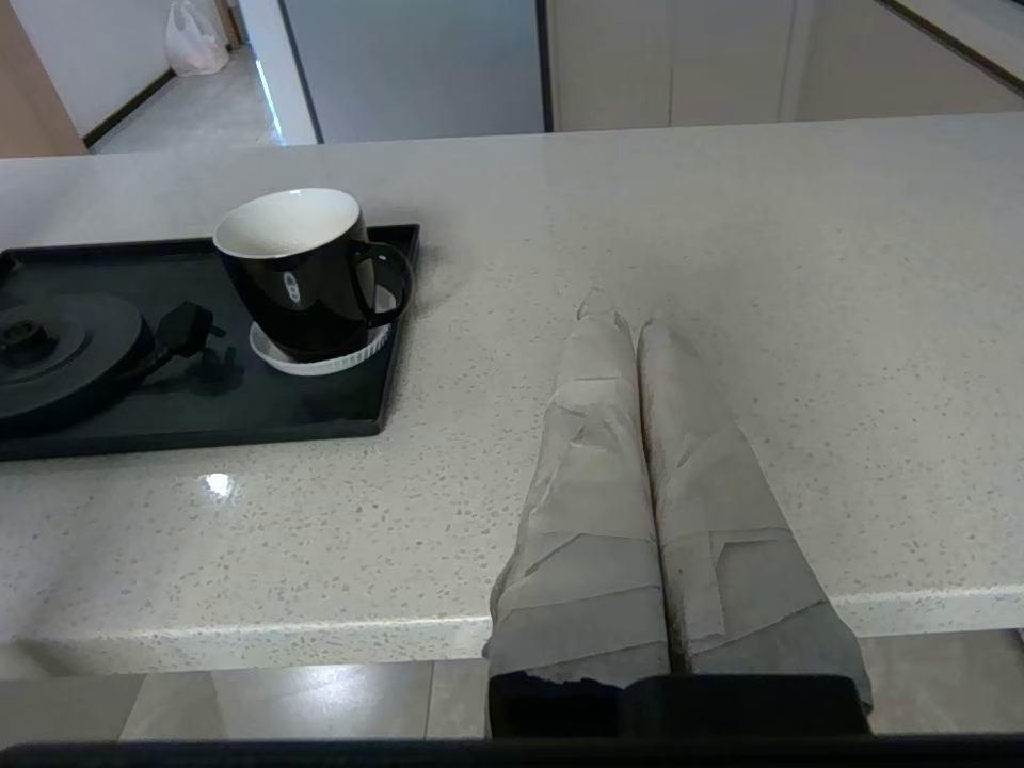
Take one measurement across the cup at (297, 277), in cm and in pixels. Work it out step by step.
Actual size ≈ 9.1 cm
Edges: (251, 315), (364, 224)
Apparent size = √((364 − 251)² + (315 − 224)²) = 145 px
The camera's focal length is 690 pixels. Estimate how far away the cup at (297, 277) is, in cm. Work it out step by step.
Depth = focal length × actual size ÷ apparent size = 690 × 9.1 ÷ 145 = 43.3 cm
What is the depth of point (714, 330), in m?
0.470
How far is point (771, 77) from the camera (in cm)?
176.4
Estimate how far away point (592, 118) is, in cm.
181.6
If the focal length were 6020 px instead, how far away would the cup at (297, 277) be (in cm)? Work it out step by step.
Depth = focal length × actual size ÷ apparent size = 6020 × 9.1 ÷ 145 = 377.8 cm
